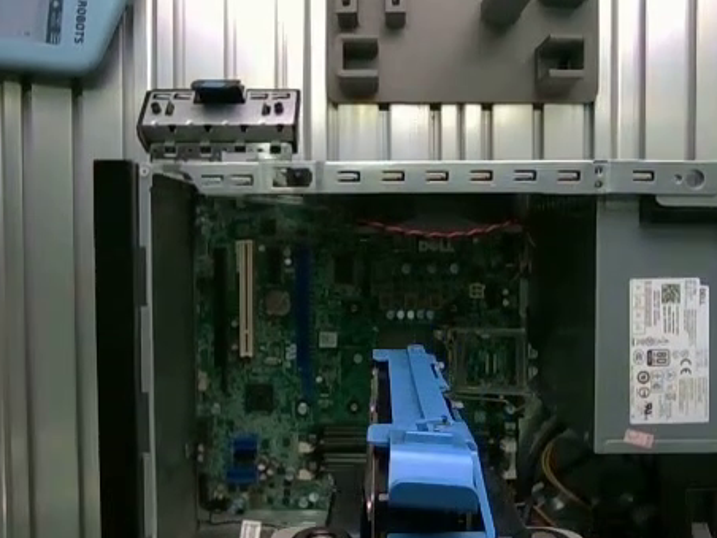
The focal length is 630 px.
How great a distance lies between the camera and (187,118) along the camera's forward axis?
0.355m

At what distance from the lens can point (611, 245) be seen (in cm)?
32.6

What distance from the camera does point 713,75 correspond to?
47.5 centimetres

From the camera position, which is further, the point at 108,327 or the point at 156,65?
the point at 156,65

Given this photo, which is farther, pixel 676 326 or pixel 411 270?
pixel 411 270

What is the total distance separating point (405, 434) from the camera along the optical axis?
0.464ft

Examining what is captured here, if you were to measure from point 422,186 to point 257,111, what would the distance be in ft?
0.361

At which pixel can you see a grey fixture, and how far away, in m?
(459, 2), 0.470 m

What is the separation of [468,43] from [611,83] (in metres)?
0.116

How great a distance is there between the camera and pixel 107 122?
491 millimetres

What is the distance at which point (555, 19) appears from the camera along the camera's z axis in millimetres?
471

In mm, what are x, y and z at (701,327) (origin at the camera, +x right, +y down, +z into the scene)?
(183, 31, 326)

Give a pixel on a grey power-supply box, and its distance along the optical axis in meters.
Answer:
(670,345), 0.327 meters

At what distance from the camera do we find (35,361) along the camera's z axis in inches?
19.82

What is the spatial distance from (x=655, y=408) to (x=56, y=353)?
0.433 meters

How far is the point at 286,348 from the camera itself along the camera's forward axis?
47.6cm

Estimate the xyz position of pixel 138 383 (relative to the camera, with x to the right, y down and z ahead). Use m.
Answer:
(-0.113, 0.058, 0.326)

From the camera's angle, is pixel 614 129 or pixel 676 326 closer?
pixel 676 326

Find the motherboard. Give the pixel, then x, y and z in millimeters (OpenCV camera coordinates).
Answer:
(302, 345), at (-42, 56, 471)

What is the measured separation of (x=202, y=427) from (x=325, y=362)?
0.105 m
